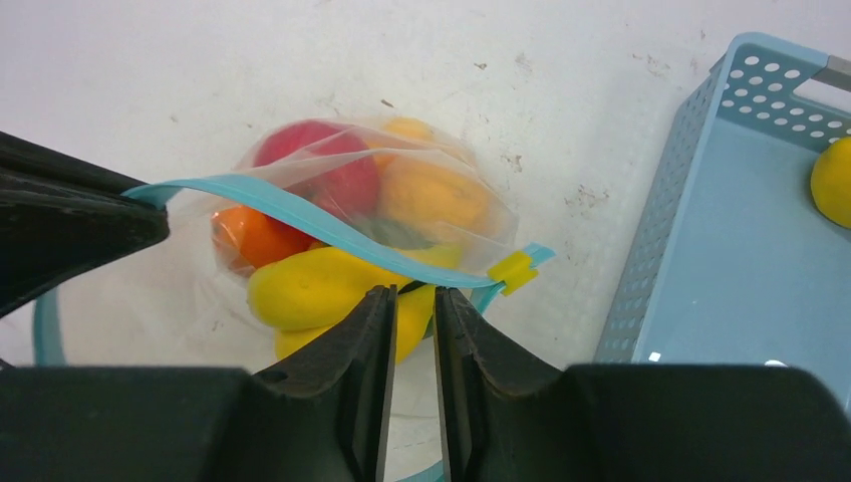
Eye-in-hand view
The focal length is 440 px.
If the image were rotated 180 degrees, which side would the basket at 734,293 be on, right or left?
Answer:
left
Which direction of camera yaw, right or left, would take the basket at 734,293 farther from the middle of the image?
Answer:
left
